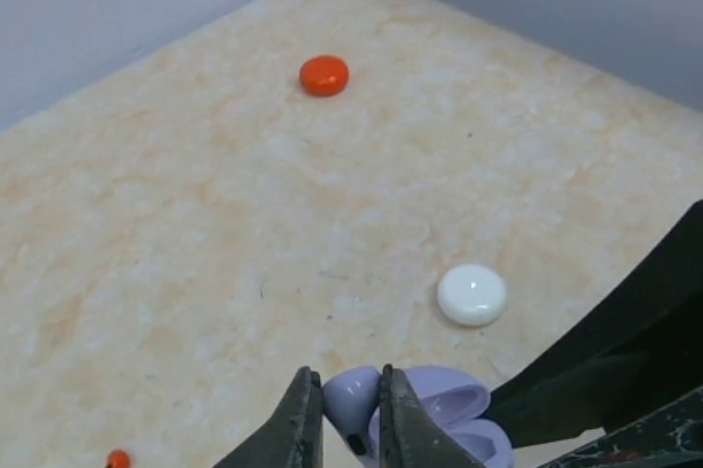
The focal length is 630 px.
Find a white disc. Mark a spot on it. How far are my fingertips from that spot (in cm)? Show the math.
Where the fingertips would meet: pixel (354, 386), depth ≈ 14.9 cm
White disc: pixel (473, 291), depth ≈ 44.5 cm
Forward = object depth - fingertip depth = 44.5 - 14.9 = 29.6 cm
Right of the fingertips ≈ 8.6 cm
Down from the fingertips ≈ -2.8 cm
Total distance = √(forward² + right² + down²) = √(29.6² + 8.6² + (-2.8)²) = 31.0 cm
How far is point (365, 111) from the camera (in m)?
0.604
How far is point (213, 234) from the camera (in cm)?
51.4
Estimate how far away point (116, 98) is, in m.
0.631
